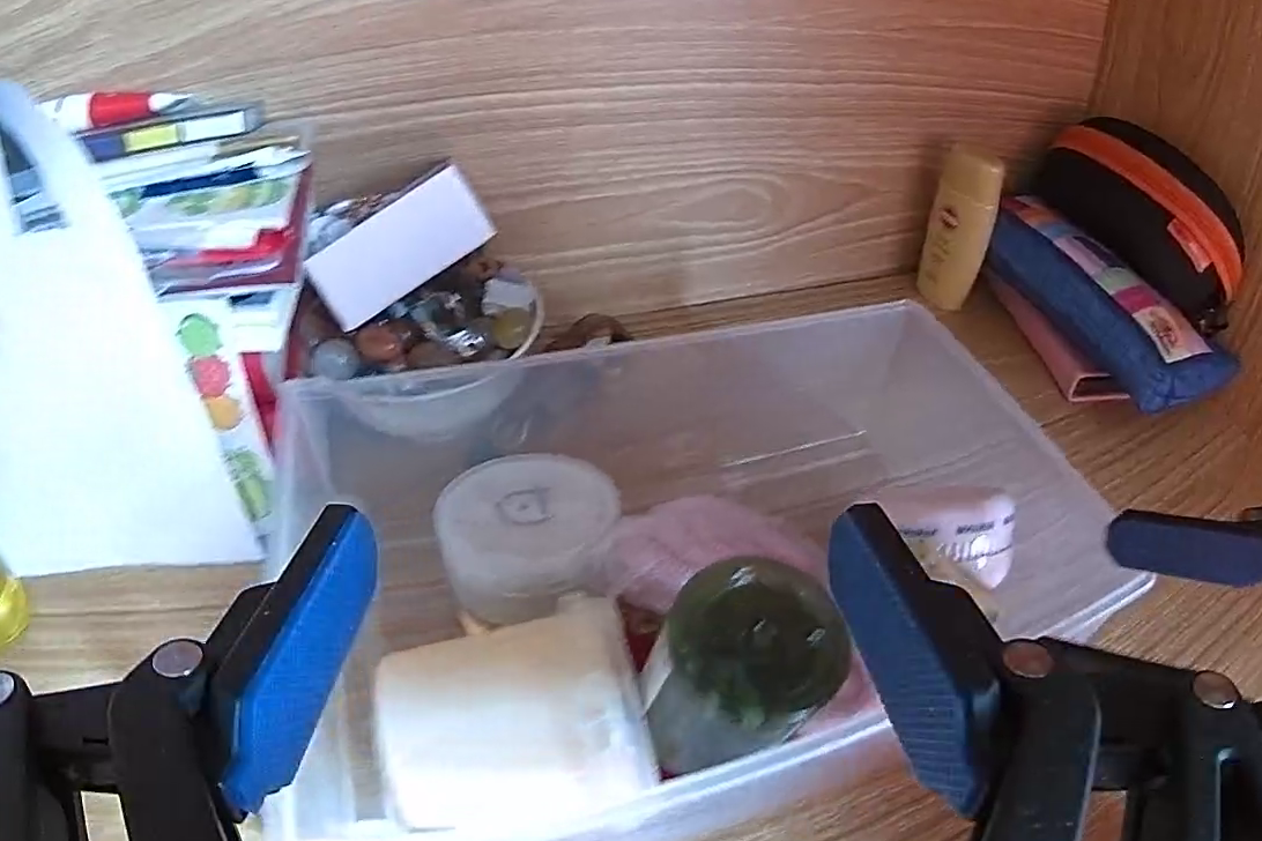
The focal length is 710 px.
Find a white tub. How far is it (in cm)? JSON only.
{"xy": [524, 530], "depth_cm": 22.9}
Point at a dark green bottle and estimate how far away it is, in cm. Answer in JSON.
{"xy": [749, 675], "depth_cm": 12.9}
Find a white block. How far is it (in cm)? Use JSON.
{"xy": [512, 709], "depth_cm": 15.2}
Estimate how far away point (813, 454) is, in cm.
31.5
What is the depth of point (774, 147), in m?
0.375
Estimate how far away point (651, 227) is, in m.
0.379
